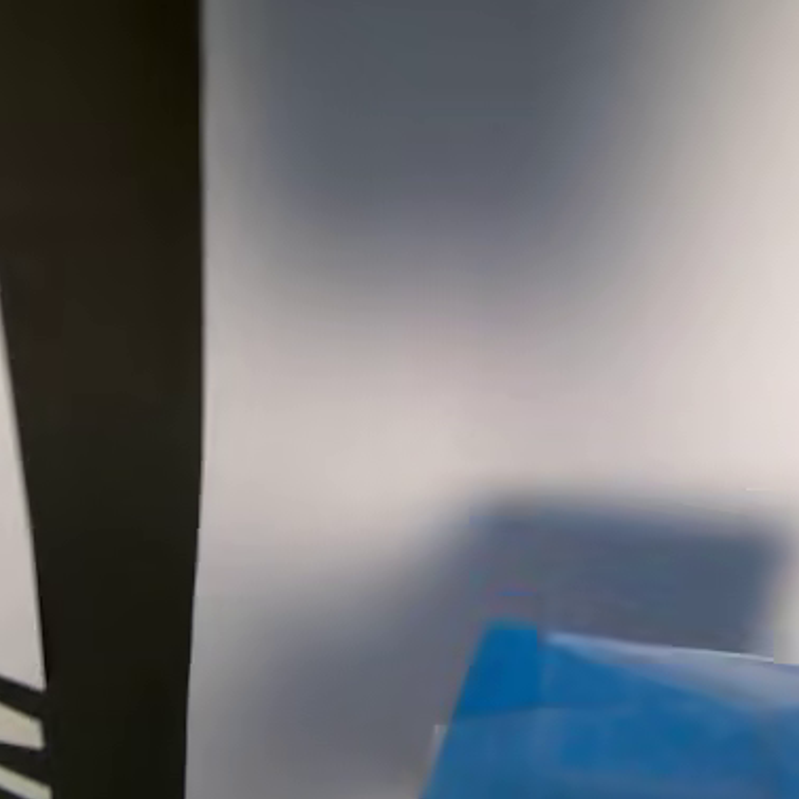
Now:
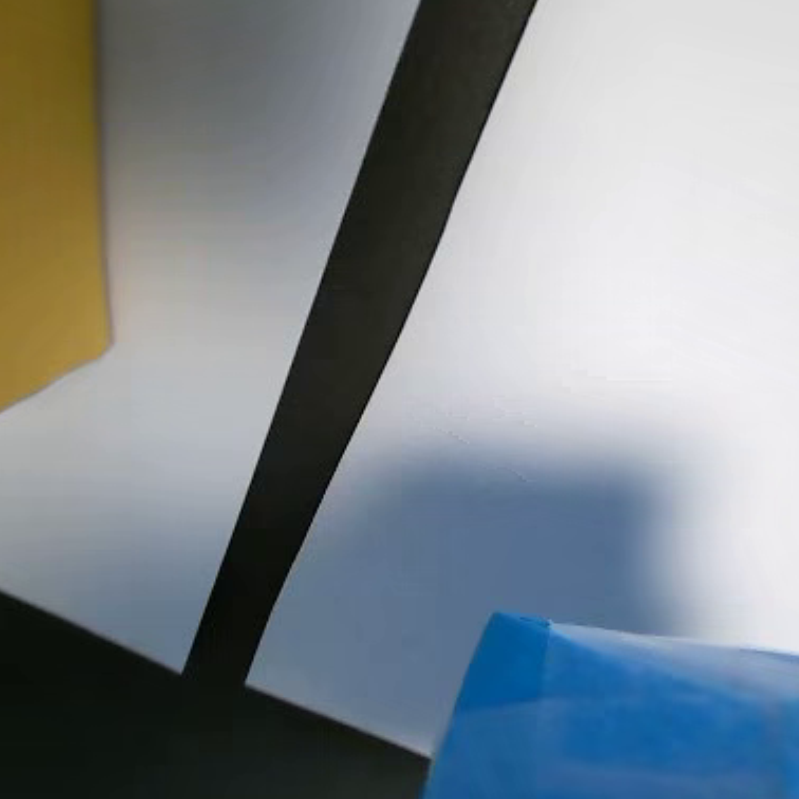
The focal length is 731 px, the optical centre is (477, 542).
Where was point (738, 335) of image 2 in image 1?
out of view
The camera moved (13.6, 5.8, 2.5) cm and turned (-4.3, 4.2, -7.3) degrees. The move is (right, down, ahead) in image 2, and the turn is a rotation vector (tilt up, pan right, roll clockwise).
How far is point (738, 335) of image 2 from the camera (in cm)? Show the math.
In image 1: out of view, so can't triangulate
Estimated depth: about 12.8 cm
